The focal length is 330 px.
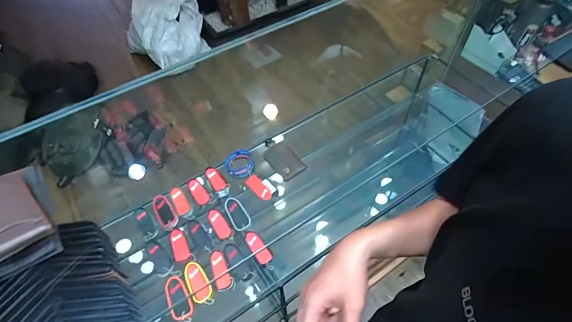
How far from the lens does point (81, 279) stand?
0.608 meters

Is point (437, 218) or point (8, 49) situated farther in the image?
point (8, 49)

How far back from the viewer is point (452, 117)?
124.2cm

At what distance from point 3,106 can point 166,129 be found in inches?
30.58

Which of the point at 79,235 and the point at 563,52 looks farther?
the point at 563,52

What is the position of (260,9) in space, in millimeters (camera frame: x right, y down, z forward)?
(-201, -1195, 2614)

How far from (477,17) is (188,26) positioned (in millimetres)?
1801

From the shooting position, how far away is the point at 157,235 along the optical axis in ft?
2.360

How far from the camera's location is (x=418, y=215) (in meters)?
0.474

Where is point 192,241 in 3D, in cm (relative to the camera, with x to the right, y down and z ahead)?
(-19.9, 17.3, 71.1)

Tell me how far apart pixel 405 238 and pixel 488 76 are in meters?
0.972

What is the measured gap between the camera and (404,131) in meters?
1.386

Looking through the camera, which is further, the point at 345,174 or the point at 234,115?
the point at 234,115

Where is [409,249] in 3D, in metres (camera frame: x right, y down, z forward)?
(0.170, 0.123, 0.459)

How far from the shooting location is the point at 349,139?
1381mm

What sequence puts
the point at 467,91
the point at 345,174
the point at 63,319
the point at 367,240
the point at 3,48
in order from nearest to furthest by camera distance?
the point at 367,240 < the point at 63,319 < the point at 467,91 < the point at 345,174 < the point at 3,48

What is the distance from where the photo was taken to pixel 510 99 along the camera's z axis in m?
1.191

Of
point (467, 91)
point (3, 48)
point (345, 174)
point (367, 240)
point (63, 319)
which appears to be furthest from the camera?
point (3, 48)

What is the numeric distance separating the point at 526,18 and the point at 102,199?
2110 millimetres

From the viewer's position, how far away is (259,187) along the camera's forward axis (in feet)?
2.599

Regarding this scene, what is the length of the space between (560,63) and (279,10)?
6.327 ft

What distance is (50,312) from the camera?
57.8 centimetres

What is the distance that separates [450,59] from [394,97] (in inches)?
10.34
